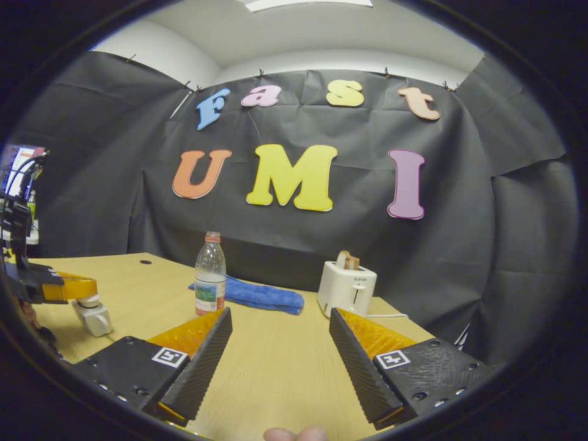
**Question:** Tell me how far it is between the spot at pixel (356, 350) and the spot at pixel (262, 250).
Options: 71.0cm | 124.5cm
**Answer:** 71.0cm

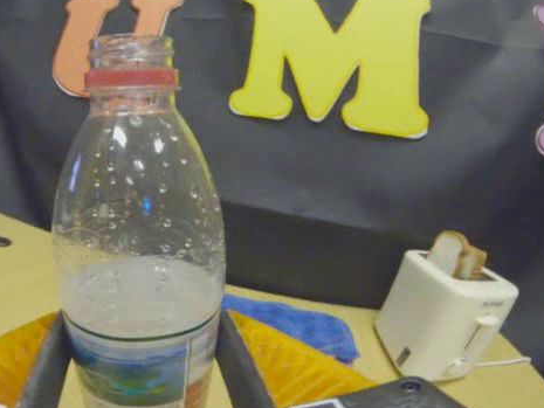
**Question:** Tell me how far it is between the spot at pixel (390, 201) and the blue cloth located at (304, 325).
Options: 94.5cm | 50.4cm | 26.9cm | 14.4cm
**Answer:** 26.9cm

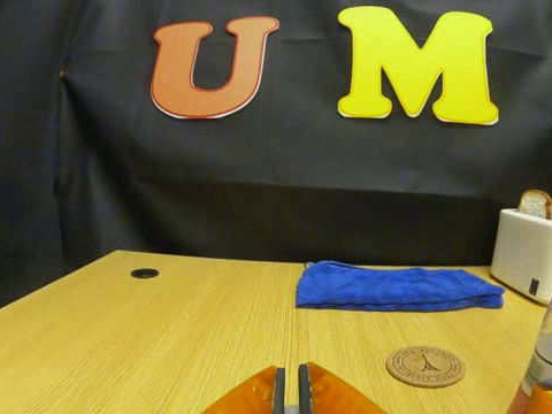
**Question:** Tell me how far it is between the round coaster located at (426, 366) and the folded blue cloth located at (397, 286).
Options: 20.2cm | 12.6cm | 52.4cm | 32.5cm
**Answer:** 20.2cm

